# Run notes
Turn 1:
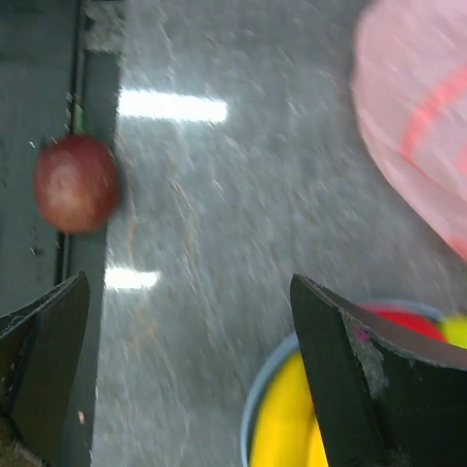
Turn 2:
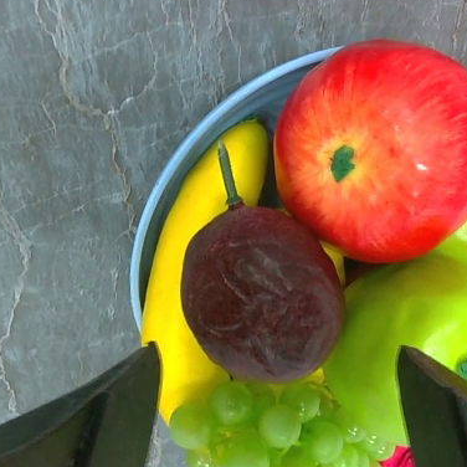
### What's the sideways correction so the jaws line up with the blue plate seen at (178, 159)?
Left by 3.7 cm.

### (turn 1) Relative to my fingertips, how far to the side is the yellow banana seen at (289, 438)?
Right by 6.3 cm.

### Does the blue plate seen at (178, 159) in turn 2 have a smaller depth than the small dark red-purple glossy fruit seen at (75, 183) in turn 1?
Yes.

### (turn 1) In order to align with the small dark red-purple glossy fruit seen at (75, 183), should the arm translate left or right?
Left.

